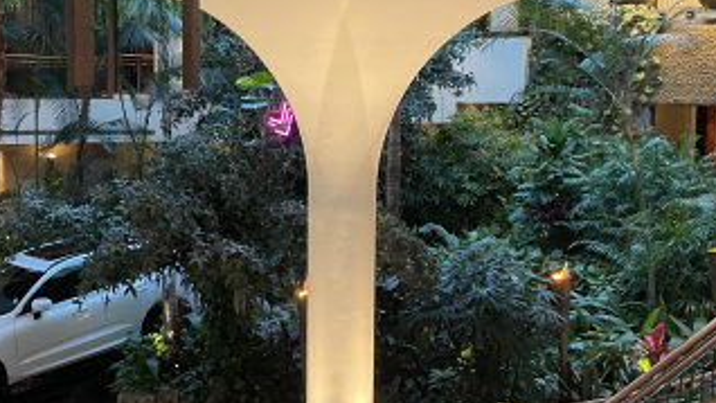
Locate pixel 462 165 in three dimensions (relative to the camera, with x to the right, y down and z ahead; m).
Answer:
(1.55, -0.54, 15.29)

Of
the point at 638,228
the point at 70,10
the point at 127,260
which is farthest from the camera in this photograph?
the point at 638,228

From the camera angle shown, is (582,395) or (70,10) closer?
(70,10)

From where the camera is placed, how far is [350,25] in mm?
6650

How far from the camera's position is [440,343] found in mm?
9678

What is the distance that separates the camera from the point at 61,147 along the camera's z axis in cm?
2379

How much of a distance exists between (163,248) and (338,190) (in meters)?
2.54

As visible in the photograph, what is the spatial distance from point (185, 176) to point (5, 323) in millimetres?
2754

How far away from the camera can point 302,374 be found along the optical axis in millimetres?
9802

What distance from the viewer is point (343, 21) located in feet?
21.8

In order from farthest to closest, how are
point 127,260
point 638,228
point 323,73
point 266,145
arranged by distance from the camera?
1. point 638,228
2. point 266,145
3. point 127,260
4. point 323,73

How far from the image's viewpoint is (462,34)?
1490 centimetres

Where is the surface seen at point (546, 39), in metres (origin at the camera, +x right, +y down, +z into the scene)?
(3.34, -2.89, 18.39)

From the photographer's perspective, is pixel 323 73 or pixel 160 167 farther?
pixel 160 167

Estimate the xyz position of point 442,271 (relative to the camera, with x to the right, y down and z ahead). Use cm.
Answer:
(78, 65, 960)

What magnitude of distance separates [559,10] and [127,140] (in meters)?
9.46

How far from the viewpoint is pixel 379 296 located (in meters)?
9.72

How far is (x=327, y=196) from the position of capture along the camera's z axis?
696 cm

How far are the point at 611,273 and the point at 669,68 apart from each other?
542 centimetres

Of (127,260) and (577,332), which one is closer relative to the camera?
(127,260)

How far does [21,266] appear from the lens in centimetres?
1137

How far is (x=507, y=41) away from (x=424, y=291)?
33.3 ft

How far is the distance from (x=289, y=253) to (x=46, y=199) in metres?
5.93
